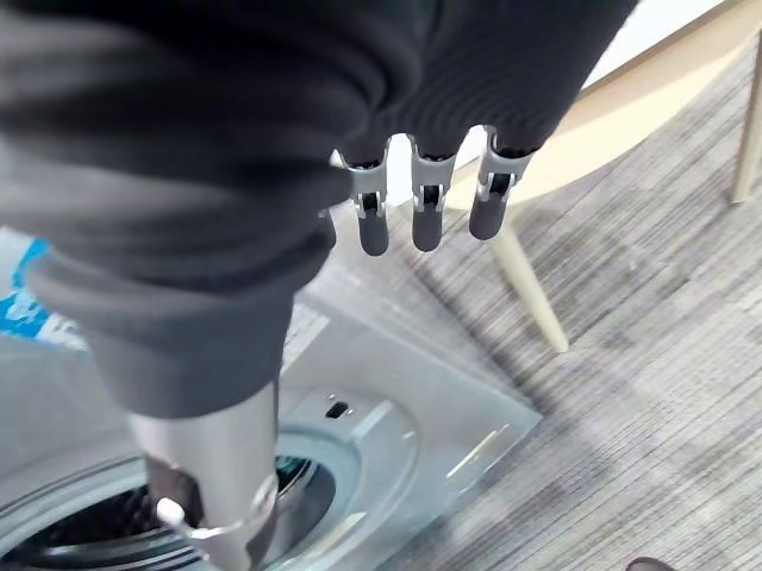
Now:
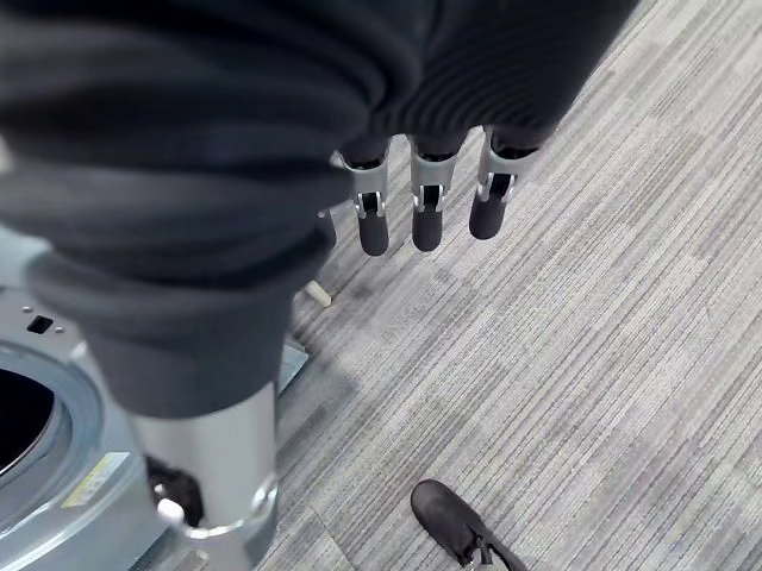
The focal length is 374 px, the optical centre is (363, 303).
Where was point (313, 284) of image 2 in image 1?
[548, 325]
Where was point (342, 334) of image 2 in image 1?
[585, 394]
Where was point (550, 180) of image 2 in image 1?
out of view
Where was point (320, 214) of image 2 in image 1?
on the gripper
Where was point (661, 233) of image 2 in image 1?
out of view
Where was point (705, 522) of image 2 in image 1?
out of view
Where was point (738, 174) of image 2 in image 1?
out of view
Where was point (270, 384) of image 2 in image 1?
on the gripper
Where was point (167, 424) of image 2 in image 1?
on the gripper
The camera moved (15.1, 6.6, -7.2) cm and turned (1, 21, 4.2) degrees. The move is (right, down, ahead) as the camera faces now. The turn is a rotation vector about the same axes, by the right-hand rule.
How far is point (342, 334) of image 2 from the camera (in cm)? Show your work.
Match in image 1: (585, 394)
Lens distortion: small
Corrected for the turn = (585, 394) rotated by (-1, -21, -4.2) degrees = (433, 379)
Shift in x = 433 - 342 = 91 px
Pixels from centre = 433 - 363 = 70 px
Depth = (focal length * move right - pixels from centre * move ahead) / shift = (374 * 15.1 - 70 * (-7.2)) / 91 = (5647.4 - (-504)) / 91 = 6151.4 / 91 = 67.6 cm
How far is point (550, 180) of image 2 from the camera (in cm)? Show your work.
Match in image 1: out of view, so can't triangulate
Depth by eye: about 68.8 cm
